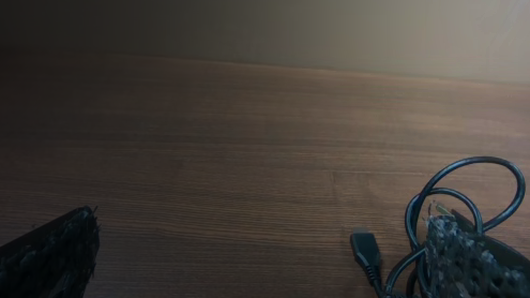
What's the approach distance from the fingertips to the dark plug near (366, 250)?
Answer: 5.2 inches
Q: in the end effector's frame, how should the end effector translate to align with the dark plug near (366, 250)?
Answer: right: 3.2 inches; down: 6.2 inches
